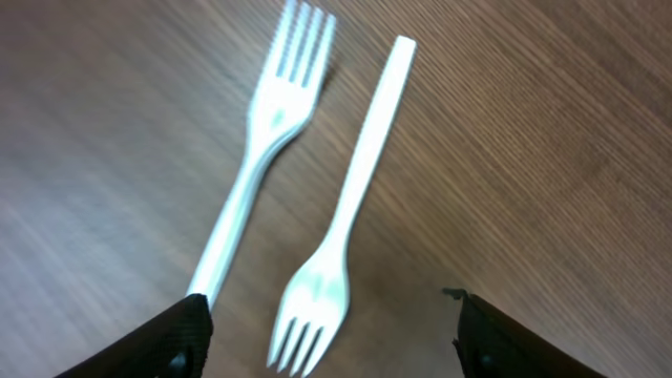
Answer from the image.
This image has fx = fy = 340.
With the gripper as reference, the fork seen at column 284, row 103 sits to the left.
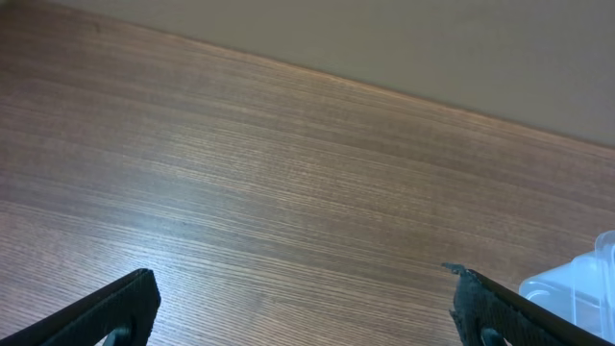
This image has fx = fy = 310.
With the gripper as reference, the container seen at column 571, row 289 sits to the right.
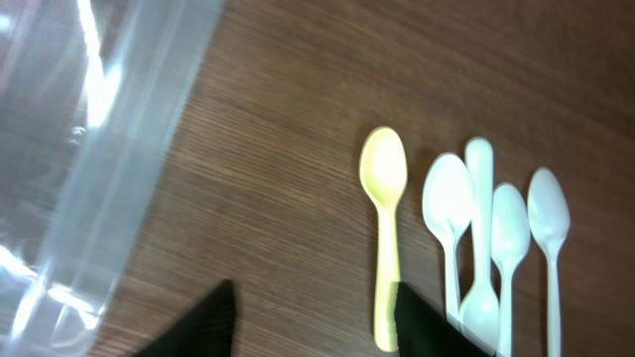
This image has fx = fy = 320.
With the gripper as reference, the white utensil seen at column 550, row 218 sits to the right.
